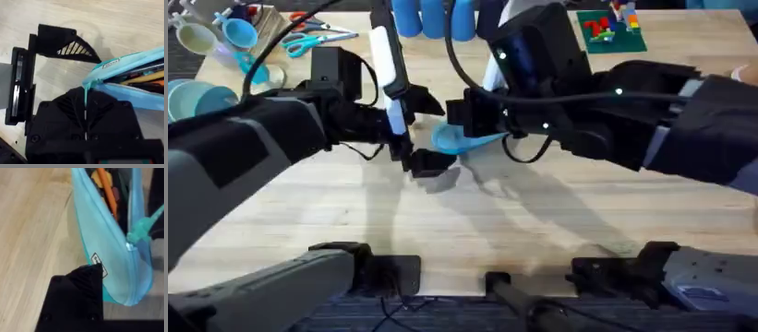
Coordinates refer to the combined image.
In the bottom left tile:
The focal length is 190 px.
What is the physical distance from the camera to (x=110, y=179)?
29.2 centimetres

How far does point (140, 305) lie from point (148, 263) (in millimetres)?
71

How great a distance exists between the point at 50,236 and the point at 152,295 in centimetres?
18.3

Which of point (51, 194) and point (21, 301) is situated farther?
point (51, 194)

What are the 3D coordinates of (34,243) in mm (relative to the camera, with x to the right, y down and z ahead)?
(-76, -11, 311)

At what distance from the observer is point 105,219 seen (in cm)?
20.1

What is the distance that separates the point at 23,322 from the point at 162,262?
8.56 inches

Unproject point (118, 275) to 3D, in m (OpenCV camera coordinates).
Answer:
(0.042, 0.029, 0.209)

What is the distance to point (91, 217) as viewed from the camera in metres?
0.22

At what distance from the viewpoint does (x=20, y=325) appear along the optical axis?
0.27 m

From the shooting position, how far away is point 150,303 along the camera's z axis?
0.25 m

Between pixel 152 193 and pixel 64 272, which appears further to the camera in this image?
pixel 64 272

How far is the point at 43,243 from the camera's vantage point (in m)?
0.31

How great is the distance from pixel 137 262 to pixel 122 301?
0.06 m

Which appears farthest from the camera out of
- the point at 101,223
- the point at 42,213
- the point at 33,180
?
the point at 33,180

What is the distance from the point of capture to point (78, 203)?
0.24 m

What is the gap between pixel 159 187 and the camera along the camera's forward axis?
136 mm
